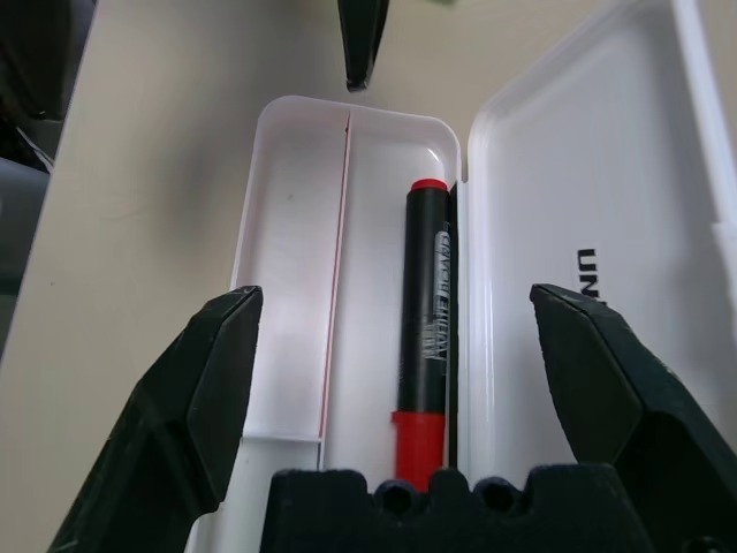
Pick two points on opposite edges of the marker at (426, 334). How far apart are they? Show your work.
True span ≈ 1.7 cm
Opposite edges: (401, 333), (448, 335)
Apparent span = √((448 - 401)² + (335 - 333)²) = 47 px
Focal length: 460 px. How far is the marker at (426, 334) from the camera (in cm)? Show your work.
Depth = focal length · true span / apparent span = 460 · 1.7 / 47 = 16.6 cm
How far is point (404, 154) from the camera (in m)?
0.197
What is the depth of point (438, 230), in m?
0.175
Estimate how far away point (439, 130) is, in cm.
19.8
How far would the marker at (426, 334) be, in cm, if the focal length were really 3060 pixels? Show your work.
Depth = focal length · true span / apparent span = 3060 · 1.7 / 47 = 110.7 cm
